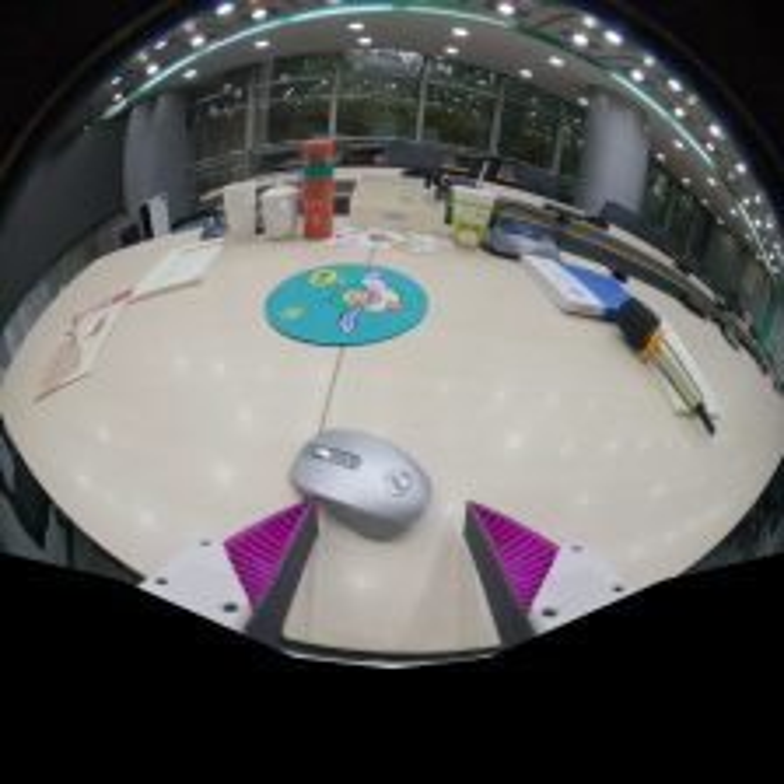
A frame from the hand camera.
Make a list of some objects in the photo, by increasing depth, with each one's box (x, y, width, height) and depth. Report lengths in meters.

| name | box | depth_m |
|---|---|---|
| silver computer mouse | [290, 430, 140, 109] | 0.185 |
| round teal mouse pad | [266, 266, 161, 80] | 0.375 |
| blue and white box | [522, 256, 108, 66] | 0.455 |
| white notepad | [133, 238, 91, 63] | 0.464 |
| red bottle | [301, 140, 35, 98] | 0.467 |
| white paper cup | [452, 186, 45, 66] | 0.492 |
| white mug | [262, 186, 39, 52] | 0.498 |
| white paper cup | [224, 182, 32, 60] | 0.499 |
| cardboard box | [350, 175, 94, 56] | 0.624 |

